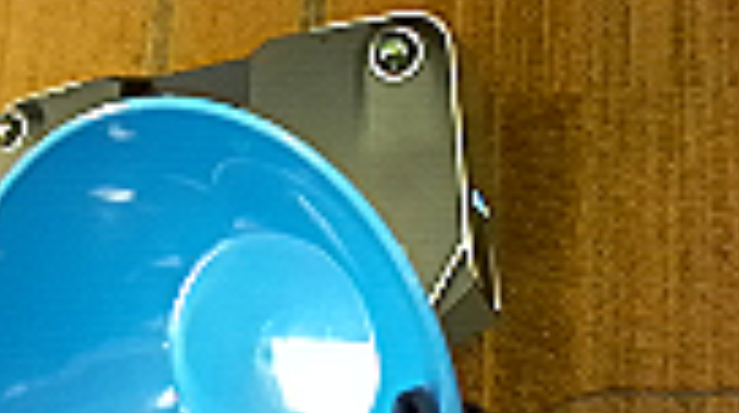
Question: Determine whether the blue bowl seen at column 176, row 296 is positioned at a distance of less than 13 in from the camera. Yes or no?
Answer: yes

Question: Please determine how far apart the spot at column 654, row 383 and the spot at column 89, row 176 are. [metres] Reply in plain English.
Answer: The 3D distance between the spot at column 654, row 383 and the spot at column 89, row 176 comes to 0.707 m.

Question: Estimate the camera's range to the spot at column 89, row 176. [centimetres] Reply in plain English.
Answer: Measured from the camera, the spot at column 89, row 176 is 16.4 cm away.

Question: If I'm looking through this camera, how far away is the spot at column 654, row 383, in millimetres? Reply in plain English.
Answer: Measured from the camera, the spot at column 654, row 383 is 645 mm away.

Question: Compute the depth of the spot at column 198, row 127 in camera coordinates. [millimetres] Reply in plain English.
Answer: In camera coordinates, the spot at column 198, row 127 has a depth of 154 mm.

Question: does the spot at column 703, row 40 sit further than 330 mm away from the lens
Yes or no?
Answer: yes

